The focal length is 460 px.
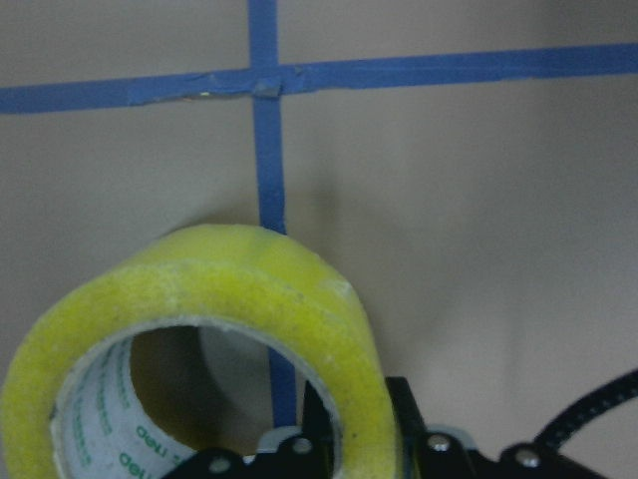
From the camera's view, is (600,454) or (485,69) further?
(600,454)

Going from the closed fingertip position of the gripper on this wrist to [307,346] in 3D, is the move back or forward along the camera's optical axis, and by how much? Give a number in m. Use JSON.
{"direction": "back", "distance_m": 0.047}

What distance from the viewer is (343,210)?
169mm

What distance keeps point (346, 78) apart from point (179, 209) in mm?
77

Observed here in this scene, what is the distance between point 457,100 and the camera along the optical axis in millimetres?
159

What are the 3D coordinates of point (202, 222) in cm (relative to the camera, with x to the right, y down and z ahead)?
(-4.4, -0.7, 17.3)

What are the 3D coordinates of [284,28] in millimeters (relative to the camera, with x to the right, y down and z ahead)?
(-12, -73, 158)

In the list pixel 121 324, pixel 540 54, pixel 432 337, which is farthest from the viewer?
pixel 432 337

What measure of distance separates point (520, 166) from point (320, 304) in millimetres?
95

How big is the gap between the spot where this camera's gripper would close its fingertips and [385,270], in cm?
5.0

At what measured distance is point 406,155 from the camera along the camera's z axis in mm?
164

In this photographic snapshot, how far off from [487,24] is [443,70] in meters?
0.02

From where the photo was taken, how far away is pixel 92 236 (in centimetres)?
17.6

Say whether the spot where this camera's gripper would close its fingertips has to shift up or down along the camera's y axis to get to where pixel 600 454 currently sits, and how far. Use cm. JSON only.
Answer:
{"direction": "down", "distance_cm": 2.8}

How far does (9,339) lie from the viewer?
18.7 centimetres

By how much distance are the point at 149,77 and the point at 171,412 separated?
0.13 metres

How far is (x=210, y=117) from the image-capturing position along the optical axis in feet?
0.54

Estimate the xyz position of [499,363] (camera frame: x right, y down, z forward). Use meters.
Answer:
(0.069, 0.047, 0.178)

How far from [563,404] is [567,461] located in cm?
8.7

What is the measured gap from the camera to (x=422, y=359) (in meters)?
0.18

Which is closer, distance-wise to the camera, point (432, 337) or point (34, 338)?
point (34, 338)

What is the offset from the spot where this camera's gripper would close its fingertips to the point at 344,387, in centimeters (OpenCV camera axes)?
(-0.6, -2.1, -4.3)

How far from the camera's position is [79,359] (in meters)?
0.12

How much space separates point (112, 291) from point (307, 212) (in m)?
0.08

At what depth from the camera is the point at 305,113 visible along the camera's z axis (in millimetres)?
163

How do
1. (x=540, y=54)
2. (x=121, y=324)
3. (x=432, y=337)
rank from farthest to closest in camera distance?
(x=432, y=337) → (x=540, y=54) → (x=121, y=324)

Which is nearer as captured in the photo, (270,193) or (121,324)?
(121,324)
